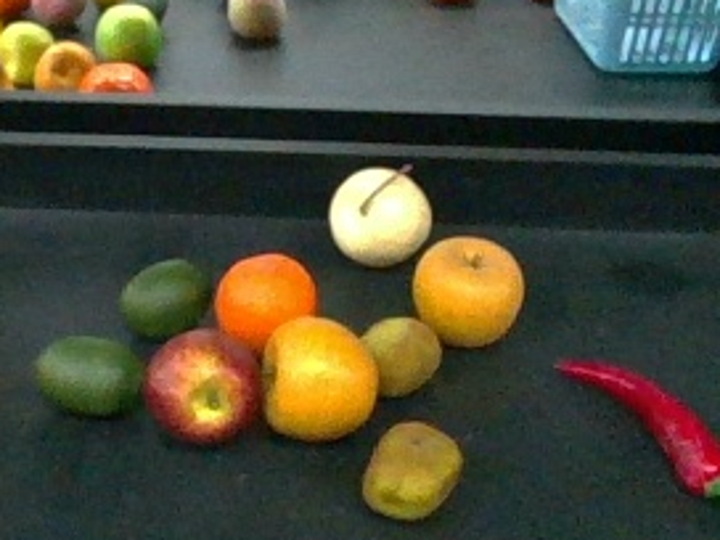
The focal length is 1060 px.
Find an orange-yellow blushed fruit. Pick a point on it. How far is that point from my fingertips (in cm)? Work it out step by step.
Where the fingertips would meet: pixel (295, 490), depth ~ 10.0 cm
Orange-yellow blushed fruit: pixel (318, 377), depth ~ 72.5 cm
Ahead = object depth - fingertip depth = 72.5 - 10.0 = 62.5 cm
Right of the fingertips ~ 6.5 cm
Down from the fingertips ~ 6.3 cm
Total distance = sqrt(ahead**2 + right**2 + down**2) = sqrt(62.5**2 + 6.5**2 + 6.3**2) = 63.2 cm
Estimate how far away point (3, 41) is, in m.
1.431
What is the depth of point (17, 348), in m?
0.864
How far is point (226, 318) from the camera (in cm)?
83.8
